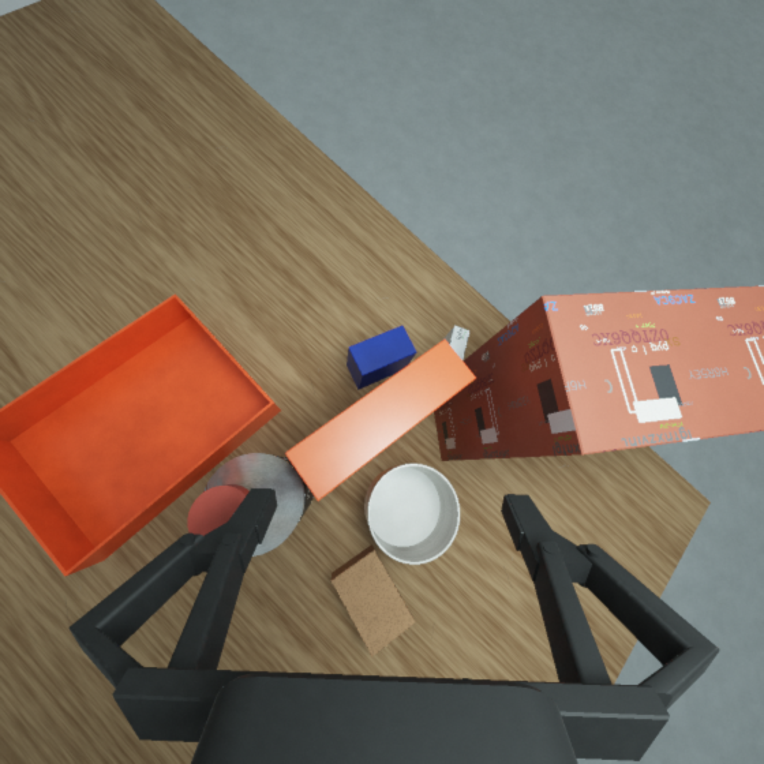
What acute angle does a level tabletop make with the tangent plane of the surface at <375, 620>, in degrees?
0
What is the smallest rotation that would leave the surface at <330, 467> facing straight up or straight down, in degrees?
0
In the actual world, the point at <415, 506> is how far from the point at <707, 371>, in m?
0.28
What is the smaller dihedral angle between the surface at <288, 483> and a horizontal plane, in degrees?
65
